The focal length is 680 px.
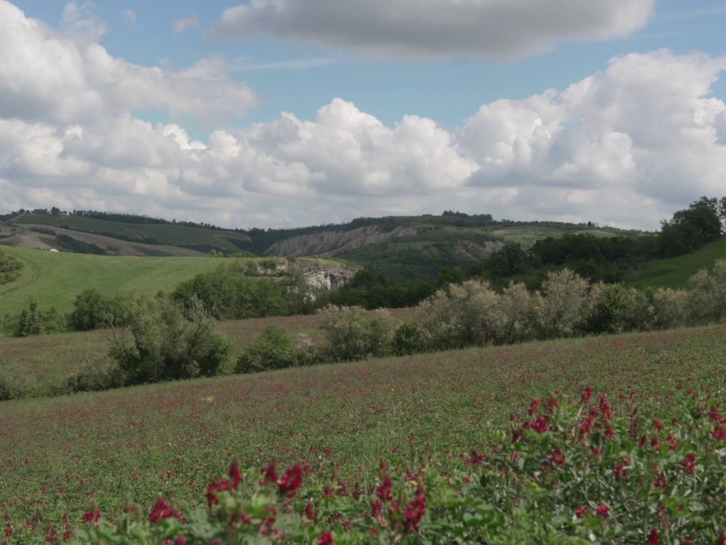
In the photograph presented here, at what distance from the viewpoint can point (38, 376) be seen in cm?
5187

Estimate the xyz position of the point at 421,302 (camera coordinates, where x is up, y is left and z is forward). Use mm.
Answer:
(-2097, -4083, 48594)

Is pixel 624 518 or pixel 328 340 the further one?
pixel 328 340

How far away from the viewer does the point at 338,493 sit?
17.1 feet

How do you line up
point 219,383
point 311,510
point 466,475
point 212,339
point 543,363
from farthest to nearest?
point 212,339 > point 219,383 > point 543,363 > point 466,475 > point 311,510

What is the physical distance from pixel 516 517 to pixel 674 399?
37.9ft

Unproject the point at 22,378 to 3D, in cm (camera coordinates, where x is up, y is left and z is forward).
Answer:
(-755, 2413, 4707)

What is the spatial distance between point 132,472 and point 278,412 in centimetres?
836

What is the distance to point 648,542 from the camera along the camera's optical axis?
359 centimetres

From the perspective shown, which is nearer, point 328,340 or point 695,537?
point 695,537

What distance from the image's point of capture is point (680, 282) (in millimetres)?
80518

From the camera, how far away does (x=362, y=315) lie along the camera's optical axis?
4721 centimetres

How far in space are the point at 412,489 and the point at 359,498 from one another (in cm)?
54

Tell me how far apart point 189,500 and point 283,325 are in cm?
5880

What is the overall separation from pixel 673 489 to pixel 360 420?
46.0ft

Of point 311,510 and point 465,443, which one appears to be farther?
point 465,443

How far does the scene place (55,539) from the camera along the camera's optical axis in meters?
6.98

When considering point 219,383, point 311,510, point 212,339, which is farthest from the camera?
point 212,339

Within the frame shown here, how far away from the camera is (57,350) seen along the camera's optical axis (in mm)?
60978

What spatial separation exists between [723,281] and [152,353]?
3729 centimetres

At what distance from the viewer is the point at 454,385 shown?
23247 millimetres

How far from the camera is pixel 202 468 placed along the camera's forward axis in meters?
13.9

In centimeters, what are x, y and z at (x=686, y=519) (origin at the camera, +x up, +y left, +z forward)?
(-147, -193, 421)
